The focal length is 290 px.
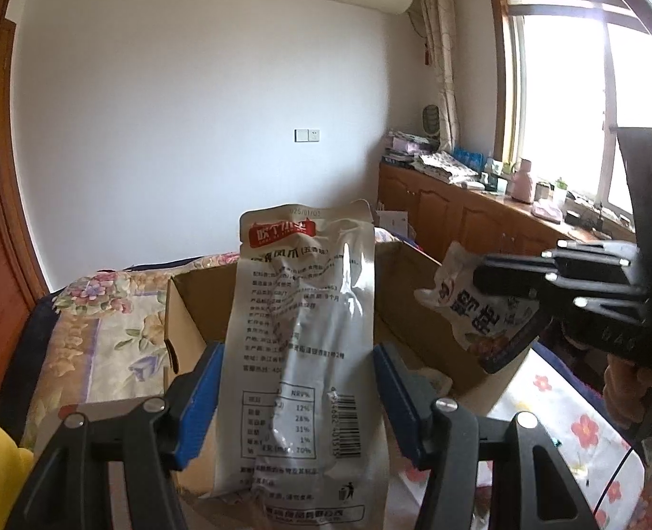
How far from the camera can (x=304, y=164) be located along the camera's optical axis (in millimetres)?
1874

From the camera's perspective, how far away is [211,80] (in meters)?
1.370

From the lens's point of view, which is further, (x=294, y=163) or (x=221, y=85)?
(x=294, y=163)

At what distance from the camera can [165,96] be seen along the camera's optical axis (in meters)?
1.291

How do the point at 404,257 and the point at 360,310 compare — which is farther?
the point at 404,257

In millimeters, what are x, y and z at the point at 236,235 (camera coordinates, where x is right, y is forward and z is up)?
(-602, 1896, 202)

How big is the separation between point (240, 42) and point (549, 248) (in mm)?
1983

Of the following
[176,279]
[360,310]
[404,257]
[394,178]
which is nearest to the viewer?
[360,310]

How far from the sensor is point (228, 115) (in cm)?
151.6

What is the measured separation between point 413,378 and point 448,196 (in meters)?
1.710

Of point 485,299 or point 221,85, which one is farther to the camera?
point 221,85

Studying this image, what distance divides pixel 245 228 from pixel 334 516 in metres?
0.149

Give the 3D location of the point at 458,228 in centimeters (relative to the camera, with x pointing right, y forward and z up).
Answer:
(77.7, 157.6, 21.3)

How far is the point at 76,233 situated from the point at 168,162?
782 millimetres

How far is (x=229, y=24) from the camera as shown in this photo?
1.230 meters

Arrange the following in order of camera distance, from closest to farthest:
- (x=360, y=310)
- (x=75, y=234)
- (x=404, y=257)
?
1. (x=360, y=310)
2. (x=404, y=257)
3. (x=75, y=234)

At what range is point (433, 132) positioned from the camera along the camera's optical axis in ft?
6.481

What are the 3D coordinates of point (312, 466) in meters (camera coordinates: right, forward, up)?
(-0.003, 0.080, -0.067)

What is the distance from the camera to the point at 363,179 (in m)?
2.112

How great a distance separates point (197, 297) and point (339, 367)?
0.807 feet

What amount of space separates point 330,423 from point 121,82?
1.892m

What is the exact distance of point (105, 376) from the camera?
20.48 inches

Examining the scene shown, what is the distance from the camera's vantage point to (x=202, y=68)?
4.293ft
